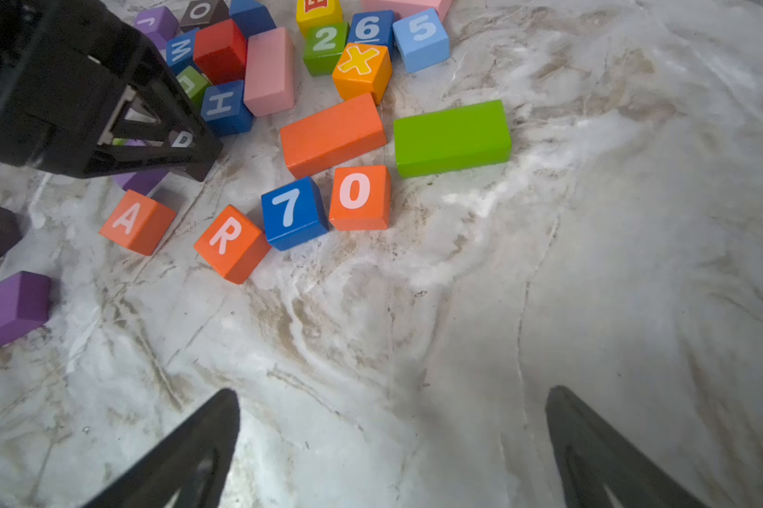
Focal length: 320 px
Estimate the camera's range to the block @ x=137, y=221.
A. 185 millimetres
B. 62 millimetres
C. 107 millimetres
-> A.
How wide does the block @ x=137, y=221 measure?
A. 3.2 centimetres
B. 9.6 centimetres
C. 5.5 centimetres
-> A.
